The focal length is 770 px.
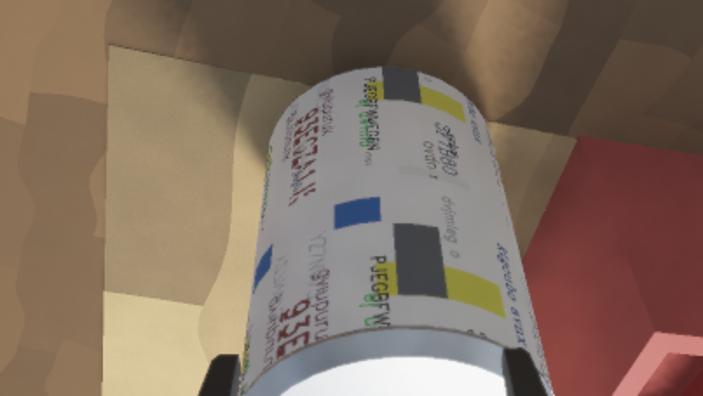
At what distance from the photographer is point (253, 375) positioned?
0.17m

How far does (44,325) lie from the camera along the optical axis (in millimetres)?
310

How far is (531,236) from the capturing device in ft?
0.92

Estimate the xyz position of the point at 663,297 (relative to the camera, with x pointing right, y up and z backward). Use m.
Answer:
(0.082, -0.026, -0.197)

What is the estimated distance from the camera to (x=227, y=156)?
256 millimetres

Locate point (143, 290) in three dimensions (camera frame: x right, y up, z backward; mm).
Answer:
(-79, -35, -297)

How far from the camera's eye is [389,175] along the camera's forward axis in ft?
0.62

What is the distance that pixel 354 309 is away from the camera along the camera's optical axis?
0.16 metres

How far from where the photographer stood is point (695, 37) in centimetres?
22.9

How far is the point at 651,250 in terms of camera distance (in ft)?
0.69

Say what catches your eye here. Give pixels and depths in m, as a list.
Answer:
- can (382, 302): 0.158 m
